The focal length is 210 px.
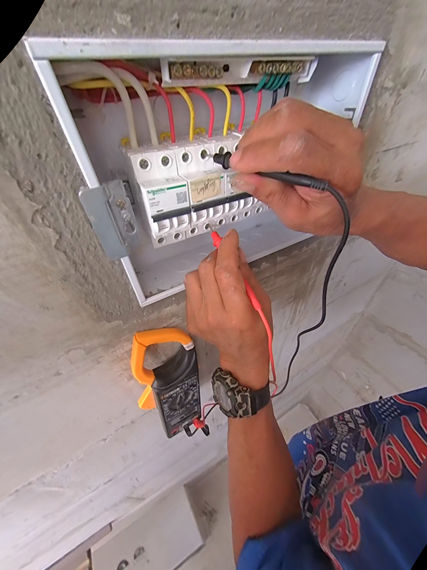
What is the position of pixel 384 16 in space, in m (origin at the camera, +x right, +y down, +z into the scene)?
(0.150, -0.234, 0.183)

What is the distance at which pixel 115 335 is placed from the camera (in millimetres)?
237

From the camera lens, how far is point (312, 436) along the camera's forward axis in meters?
0.434

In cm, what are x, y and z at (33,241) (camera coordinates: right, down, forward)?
(-12.7, -3.1, 14.9)

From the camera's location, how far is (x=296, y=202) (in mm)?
178

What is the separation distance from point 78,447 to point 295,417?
4.758 ft

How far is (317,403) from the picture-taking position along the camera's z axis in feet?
4.177

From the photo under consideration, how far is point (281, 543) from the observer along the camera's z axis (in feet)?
0.729

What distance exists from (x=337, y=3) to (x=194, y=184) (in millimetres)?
171

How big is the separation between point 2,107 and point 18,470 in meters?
0.424

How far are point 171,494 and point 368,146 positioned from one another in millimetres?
1371

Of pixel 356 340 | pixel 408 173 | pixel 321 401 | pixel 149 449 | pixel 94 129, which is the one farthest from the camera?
pixel 321 401

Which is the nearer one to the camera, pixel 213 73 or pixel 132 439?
pixel 213 73

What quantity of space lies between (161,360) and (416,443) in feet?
1.016

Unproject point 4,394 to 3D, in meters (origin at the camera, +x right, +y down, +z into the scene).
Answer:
(-0.206, 0.108, 0.208)

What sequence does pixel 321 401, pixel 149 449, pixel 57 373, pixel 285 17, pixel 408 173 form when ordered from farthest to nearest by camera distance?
pixel 321 401, pixel 149 449, pixel 408 173, pixel 57 373, pixel 285 17

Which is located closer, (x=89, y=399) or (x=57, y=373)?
(x=57, y=373)

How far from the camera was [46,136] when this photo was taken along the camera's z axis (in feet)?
0.407

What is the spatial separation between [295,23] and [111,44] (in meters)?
0.136

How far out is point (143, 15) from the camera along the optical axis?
11.5 centimetres

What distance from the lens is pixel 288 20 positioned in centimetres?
15.0

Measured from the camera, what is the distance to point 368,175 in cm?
30.6

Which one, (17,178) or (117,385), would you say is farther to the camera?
(117,385)
